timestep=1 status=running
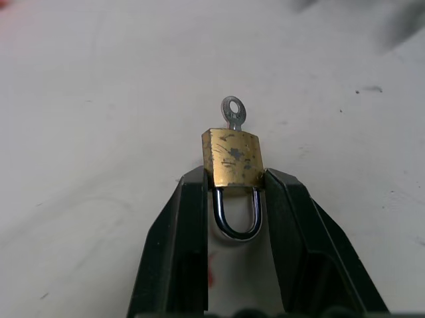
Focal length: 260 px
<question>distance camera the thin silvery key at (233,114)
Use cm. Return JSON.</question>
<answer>{"estimate_cm": 11.2}</answer>
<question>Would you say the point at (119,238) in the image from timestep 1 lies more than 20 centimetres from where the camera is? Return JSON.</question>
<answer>{"estimate": false}</answer>
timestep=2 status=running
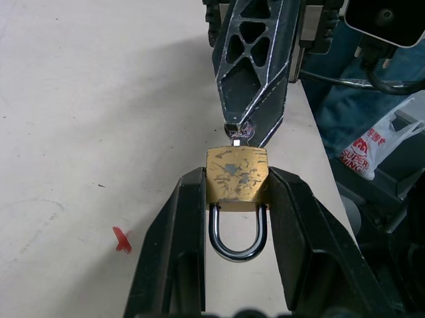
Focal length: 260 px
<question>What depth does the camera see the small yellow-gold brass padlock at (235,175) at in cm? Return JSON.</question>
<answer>{"estimate_cm": 9.4}</answer>
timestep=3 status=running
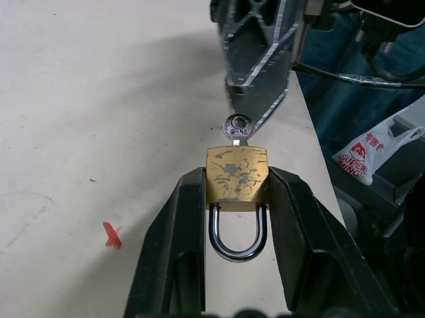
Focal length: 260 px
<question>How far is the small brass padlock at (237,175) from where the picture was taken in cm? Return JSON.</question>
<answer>{"estimate_cm": 9.7}</answer>
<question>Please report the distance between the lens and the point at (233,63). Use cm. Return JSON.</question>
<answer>{"estimate_cm": 9.0}</answer>
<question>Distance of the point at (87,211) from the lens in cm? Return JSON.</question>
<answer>{"estimate_cm": 14.3}</answer>
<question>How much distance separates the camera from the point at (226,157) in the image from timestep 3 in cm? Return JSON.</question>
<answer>{"estimate_cm": 10.0}</answer>
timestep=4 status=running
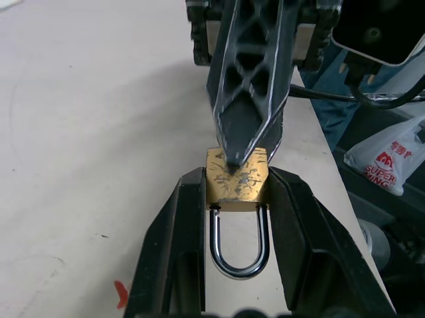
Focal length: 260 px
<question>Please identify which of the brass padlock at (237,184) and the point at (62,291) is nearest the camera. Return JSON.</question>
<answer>{"estimate": "brass padlock at (237,184)"}</answer>
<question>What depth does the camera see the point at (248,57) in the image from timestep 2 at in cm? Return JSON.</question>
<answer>{"estimate_cm": 9.1}</answer>
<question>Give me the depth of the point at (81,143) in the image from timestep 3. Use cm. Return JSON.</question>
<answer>{"estimate_cm": 16.9}</answer>
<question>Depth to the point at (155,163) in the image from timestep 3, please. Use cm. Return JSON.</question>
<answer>{"estimate_cm": 18.1}</answer>
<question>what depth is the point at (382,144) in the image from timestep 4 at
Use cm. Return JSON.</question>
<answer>{"estimate_cm": 89.8}</answer>
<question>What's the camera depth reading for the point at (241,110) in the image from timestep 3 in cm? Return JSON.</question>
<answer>{"estimate_cm": 10.5}</answer>
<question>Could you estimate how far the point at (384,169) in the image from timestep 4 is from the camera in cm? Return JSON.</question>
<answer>{"estimate_cm": 89.9}</answer>
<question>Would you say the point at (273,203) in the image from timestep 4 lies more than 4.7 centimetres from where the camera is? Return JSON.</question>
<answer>{"estimate": true}</answer>
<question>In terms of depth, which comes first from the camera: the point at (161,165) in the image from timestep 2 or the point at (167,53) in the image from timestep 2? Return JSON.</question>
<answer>{"estimate": "point at (161,165) in the image from timestep 2"}</answer>
